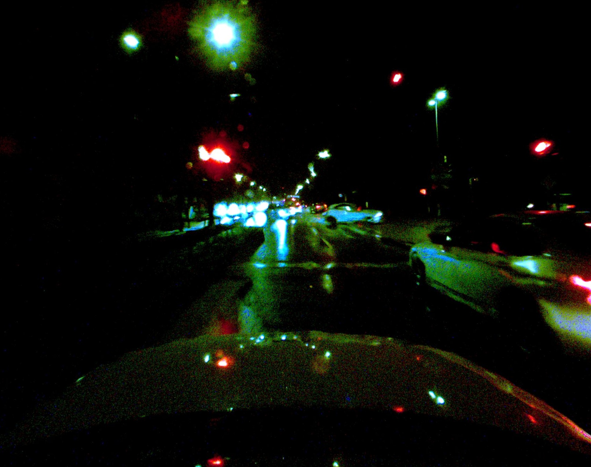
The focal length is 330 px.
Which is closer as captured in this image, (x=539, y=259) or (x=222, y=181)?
(x=539, y=259)

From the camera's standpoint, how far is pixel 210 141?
12.0 meters

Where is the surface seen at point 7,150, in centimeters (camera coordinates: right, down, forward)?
(-329, -92, 357)

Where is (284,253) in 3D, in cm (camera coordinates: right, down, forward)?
(-36, 61, 1048)

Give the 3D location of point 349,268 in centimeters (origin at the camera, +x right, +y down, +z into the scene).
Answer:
(127, 82, 812)

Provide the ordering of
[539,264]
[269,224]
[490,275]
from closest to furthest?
[539,264]
[490,275]
[269,224]

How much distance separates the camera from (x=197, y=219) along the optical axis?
19.9 metres

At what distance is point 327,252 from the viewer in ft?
35.9

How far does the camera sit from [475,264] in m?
4.33

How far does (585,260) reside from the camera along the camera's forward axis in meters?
3.00

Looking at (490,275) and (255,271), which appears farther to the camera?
(255,271)

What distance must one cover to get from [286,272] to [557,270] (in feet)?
17.0

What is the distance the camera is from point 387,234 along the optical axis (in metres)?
16.3

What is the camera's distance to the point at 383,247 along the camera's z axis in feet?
38.9

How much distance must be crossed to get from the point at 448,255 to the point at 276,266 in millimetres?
4383

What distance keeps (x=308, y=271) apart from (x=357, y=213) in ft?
53.7

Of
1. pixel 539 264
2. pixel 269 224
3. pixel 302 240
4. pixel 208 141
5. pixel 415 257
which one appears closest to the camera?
pixel 539 264

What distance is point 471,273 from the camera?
439 cm

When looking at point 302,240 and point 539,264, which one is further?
point 302,240

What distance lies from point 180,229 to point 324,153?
152 ft

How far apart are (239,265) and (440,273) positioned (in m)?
5.07

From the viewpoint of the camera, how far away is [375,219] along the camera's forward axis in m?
23.3

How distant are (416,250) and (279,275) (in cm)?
289
